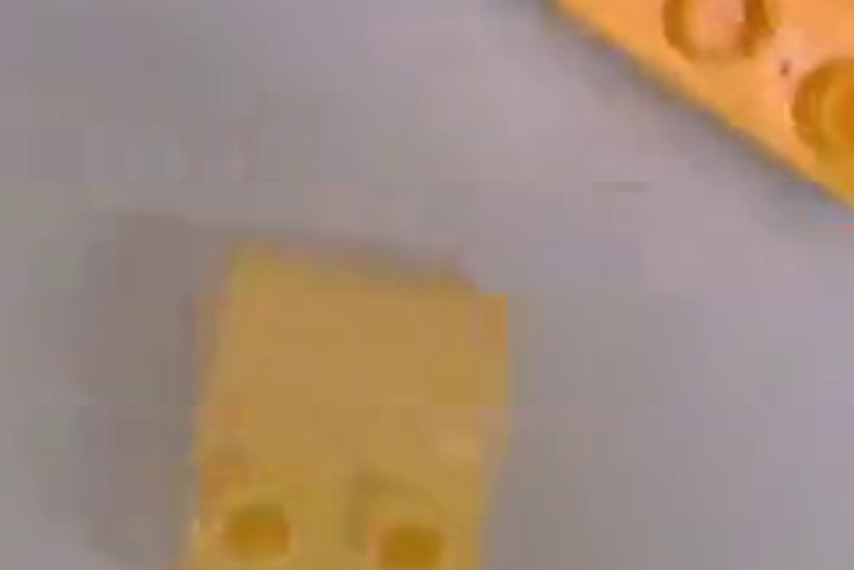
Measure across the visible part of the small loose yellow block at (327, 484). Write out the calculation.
True span ~ 3.2 cm
Endpoints: (196, 467), (484, 506)
Apparent span = sqrt((484 - 196)**2 + (506 - 467)**2) = 291 px
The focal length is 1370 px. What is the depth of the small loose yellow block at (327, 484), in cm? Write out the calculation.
Depth = focal length * true span / apparent span = 1370 * 3.2 / 291 = 15.1 cm
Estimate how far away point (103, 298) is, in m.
0.17
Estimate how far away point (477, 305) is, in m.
0.16
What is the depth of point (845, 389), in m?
0.17
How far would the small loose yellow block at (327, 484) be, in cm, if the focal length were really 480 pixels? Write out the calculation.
Depth = focal length * true span / apparent span = 480 * 3.2 / 291 = 5.3 cm
